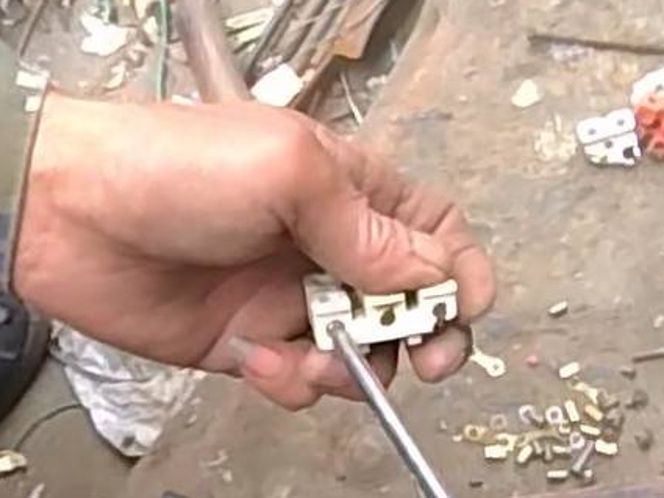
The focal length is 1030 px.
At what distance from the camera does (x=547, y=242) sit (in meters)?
0.563

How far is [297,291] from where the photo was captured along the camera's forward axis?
0.331 metres

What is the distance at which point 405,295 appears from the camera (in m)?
0.307

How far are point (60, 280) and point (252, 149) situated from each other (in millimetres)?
67

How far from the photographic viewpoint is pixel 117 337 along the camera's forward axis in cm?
31.0

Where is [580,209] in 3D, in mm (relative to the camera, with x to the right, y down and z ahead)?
(139, -22, 562)

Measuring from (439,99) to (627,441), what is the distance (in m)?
0.226

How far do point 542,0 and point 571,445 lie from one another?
0.861ft

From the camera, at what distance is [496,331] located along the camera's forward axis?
0.559 m

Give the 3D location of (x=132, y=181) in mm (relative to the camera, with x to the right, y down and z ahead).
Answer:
(-51, -18, 275)

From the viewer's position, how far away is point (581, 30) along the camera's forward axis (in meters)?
0.590

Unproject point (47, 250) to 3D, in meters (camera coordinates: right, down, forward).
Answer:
(-0.076, 0.000, 0.292)

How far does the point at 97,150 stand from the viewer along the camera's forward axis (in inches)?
10.91

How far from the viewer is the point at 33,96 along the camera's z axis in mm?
284

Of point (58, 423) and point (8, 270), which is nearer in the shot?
point (8, 270)

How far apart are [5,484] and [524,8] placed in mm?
471

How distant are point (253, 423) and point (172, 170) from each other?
32.2 centimetres

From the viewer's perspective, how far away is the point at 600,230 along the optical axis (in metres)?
0.559

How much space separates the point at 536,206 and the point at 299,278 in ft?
0.894
